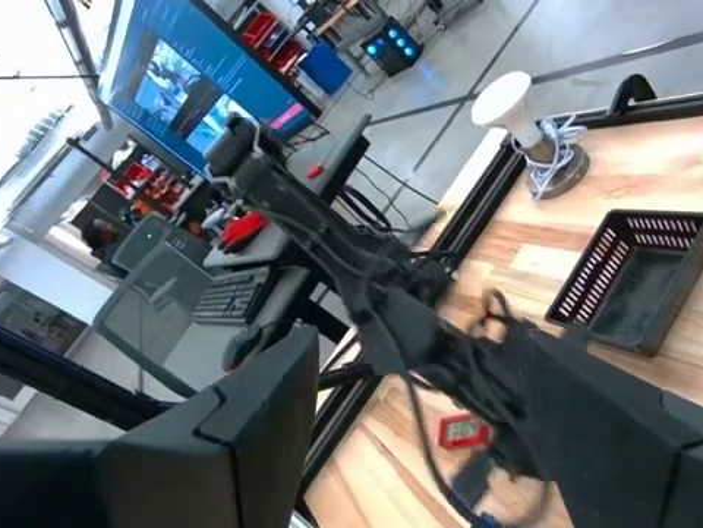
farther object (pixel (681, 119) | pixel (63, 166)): pixel (63, 166)
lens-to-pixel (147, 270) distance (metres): 2.00
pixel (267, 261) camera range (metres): 1.13
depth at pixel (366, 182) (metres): 3.79
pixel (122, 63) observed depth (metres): 1.16
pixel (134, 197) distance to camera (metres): 4.70
